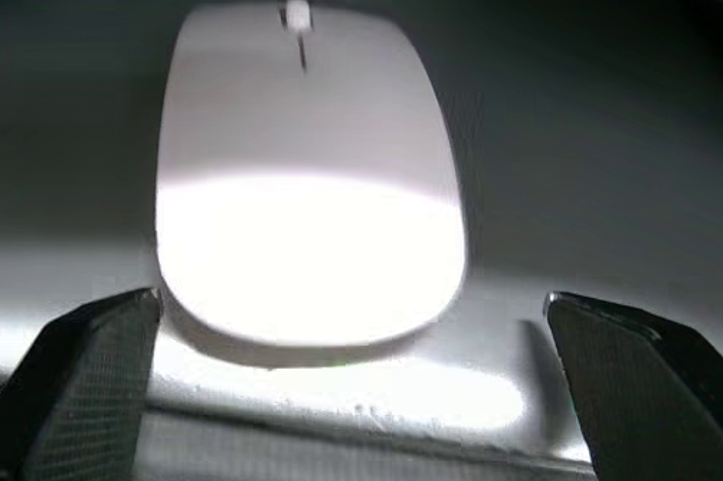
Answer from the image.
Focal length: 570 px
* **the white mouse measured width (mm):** 56
